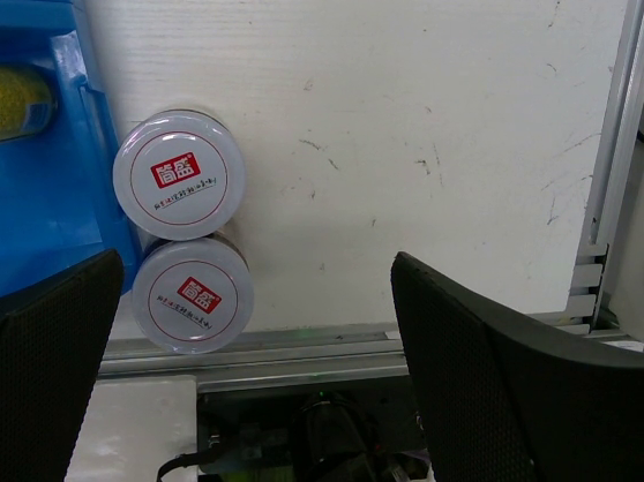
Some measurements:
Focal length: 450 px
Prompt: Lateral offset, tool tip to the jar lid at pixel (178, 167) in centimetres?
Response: 3.9 to the left

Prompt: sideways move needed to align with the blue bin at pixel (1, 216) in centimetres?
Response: 17.1 to the left

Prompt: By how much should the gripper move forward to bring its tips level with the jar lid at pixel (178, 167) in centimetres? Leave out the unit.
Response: 6.6

